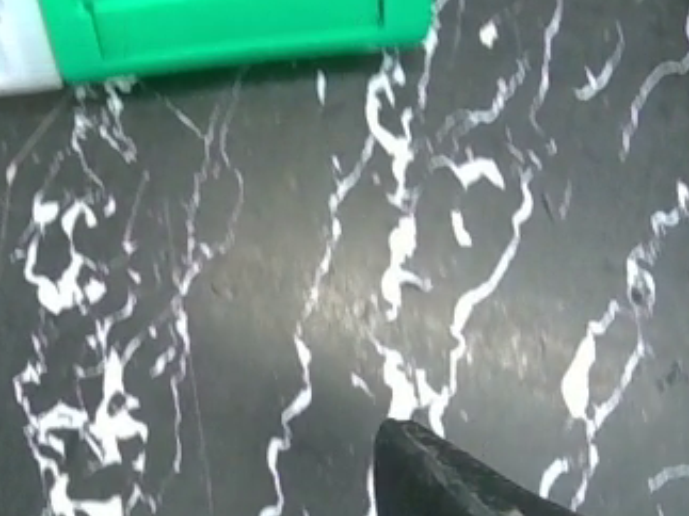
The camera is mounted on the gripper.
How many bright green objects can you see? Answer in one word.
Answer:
One
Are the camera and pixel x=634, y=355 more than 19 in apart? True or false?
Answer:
False.
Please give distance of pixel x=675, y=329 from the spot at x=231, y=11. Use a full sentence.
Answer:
As the crow flies, pixel x=675, y=329 to the spot at x=231, y=11 is 7.1 in.
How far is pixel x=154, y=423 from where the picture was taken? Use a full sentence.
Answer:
Pixel x=154, y=423 sits 12.6 in from the camera.
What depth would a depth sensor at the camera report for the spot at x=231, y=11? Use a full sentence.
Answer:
Relative to the camera, the spot at x=231, y=11 sits at a depth of 11.5 in.
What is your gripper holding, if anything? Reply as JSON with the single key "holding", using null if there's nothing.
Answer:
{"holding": null}
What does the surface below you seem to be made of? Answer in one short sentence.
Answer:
It looks like black marble, or a marble-patterned material, with white veins.
